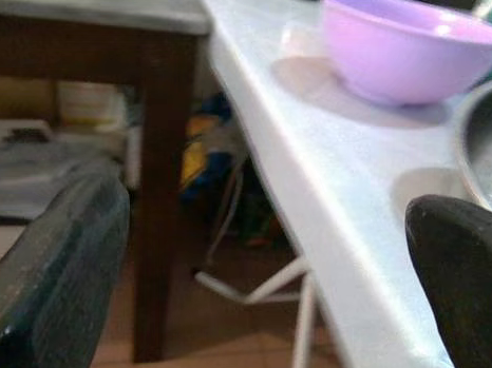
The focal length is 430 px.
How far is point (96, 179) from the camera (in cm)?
9.1
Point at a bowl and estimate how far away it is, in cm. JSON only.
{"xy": [400, 51], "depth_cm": 28.1}
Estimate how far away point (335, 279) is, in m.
0.195
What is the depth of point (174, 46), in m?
0.478
